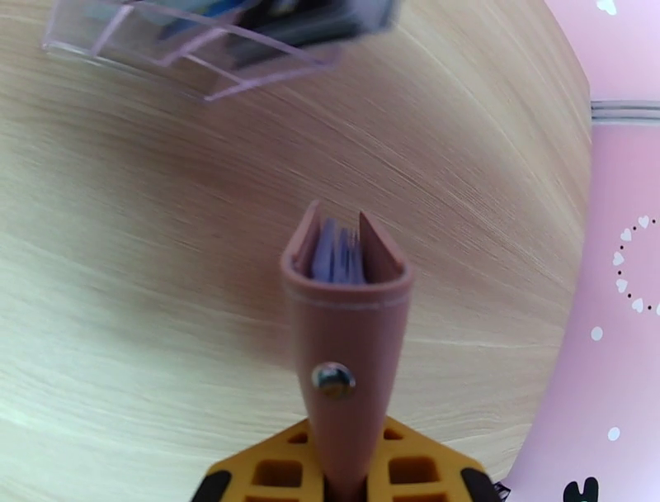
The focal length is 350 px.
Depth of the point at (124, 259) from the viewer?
The camera is 11.8 centimeters from the point at (124, 259).
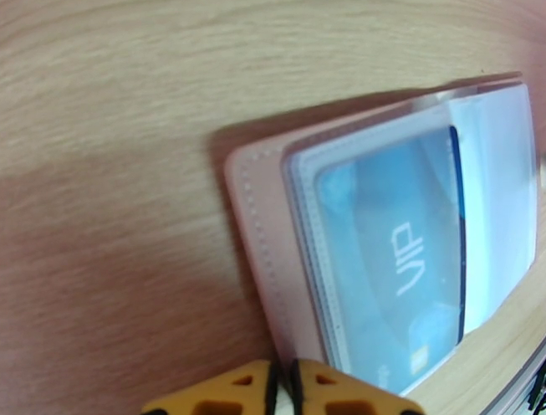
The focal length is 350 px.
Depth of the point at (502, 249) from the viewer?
The camera is 12.8 centimeters from the point at (502, 249).
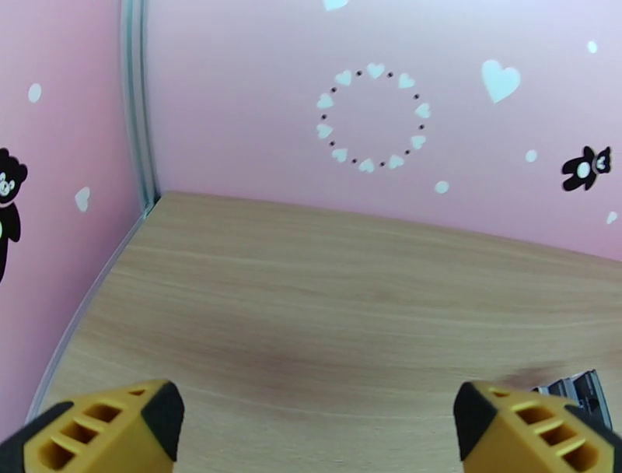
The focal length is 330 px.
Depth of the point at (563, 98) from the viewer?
The camera is 36.2 centimeters from the point at (563, 98).
